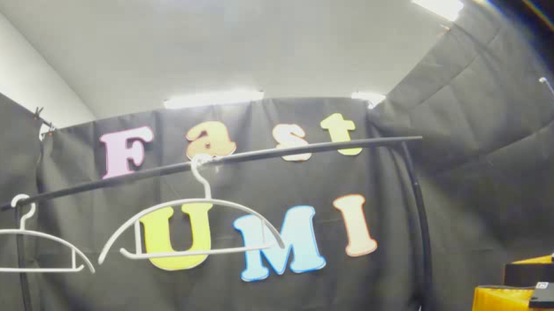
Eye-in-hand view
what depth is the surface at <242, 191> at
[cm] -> The depth is 122.3 cm.
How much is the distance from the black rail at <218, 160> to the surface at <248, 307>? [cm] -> Estimated: 75.1 cm.
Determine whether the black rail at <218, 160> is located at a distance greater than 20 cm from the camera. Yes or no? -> yes
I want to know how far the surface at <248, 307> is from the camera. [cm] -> About 93.0 cm from the camera.
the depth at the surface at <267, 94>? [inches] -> I'd estimate 117.4 in.
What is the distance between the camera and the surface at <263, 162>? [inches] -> Close to 51.6 in.
